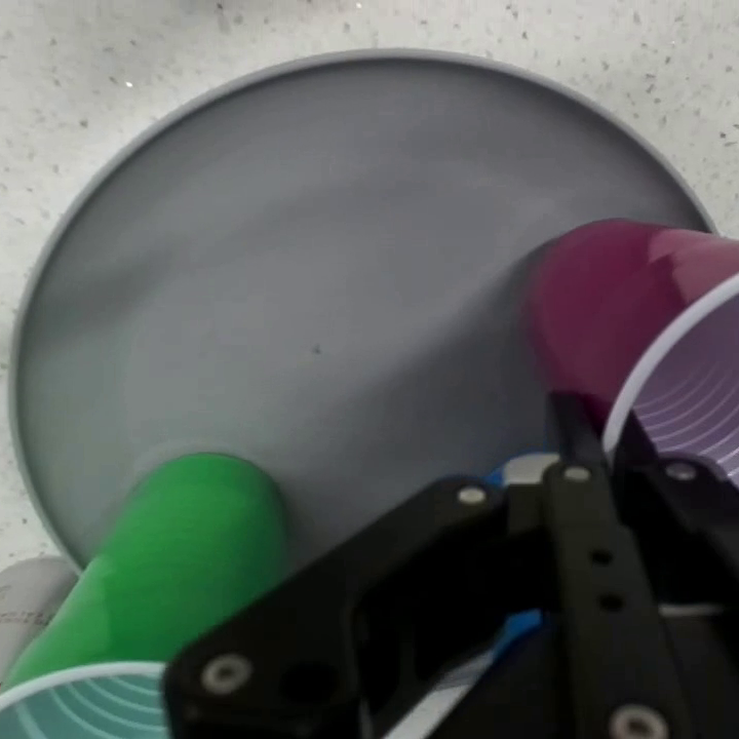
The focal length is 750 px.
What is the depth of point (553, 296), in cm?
23.2
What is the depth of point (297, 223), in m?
0.25
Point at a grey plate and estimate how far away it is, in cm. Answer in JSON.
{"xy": [273, 311], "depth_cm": 25.9}
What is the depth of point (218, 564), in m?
0.22
